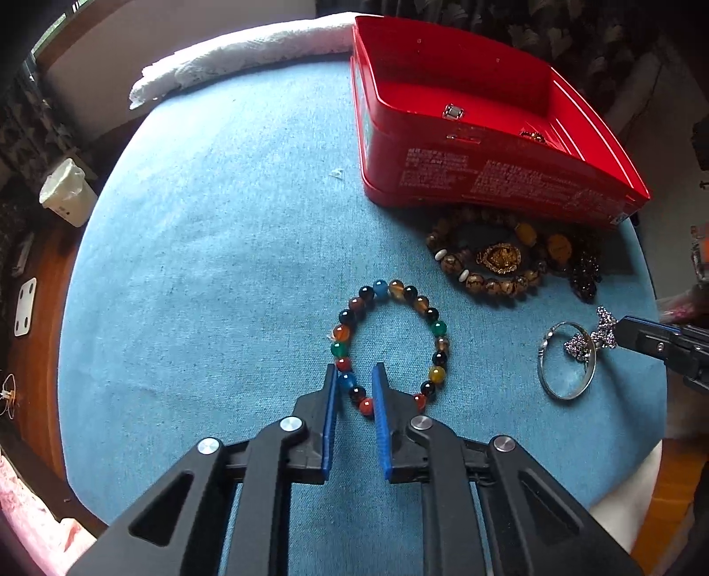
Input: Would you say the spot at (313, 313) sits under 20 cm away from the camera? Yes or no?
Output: Yes.
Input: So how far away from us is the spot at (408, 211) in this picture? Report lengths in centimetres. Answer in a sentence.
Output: The camera is separated from the spot at (408, 211) by 16 cm.
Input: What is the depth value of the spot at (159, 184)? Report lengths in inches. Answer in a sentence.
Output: Looking through the camera, the spot at (159, 184) is about 6 in away.
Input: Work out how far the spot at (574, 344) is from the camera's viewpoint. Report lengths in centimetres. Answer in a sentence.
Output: The spot at (574, 344) sits 13 cm from the camera.
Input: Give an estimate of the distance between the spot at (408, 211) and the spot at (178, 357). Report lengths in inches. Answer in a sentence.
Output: The vector from the spot at (408, 211) to the spot at (178, 357) has a length of 6 in.
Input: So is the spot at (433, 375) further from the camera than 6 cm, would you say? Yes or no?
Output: Yes.
